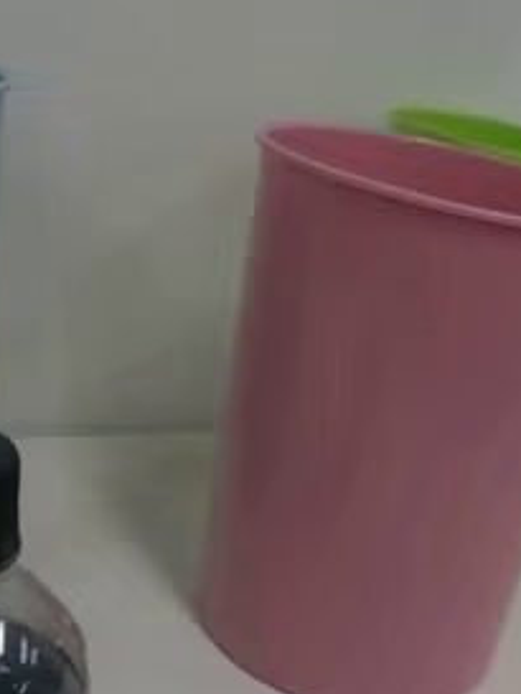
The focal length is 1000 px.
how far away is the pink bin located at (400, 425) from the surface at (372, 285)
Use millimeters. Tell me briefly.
From the surface at (372, 285) to the pink bin located at (400, 425) it is 54 mm.

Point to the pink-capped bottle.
I'd need a view that shows the pink-capped bottle, and this one doesn't.

